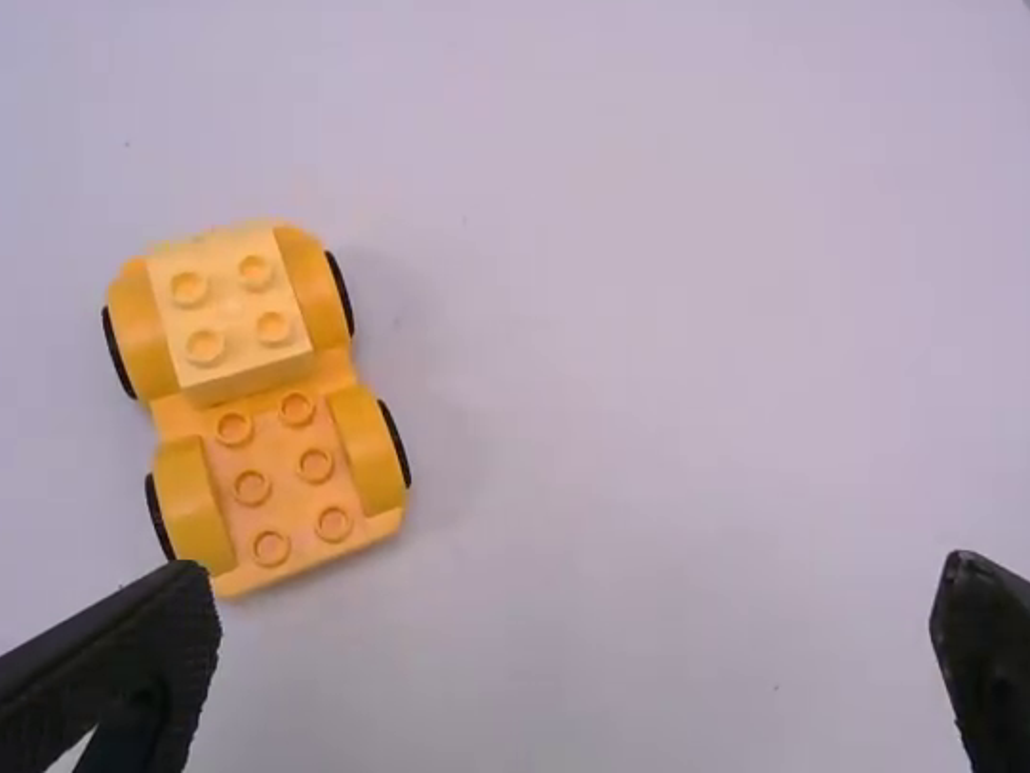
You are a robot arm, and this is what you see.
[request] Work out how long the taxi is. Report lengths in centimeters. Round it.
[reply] 9 cm
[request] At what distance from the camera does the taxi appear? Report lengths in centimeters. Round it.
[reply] 19 cm
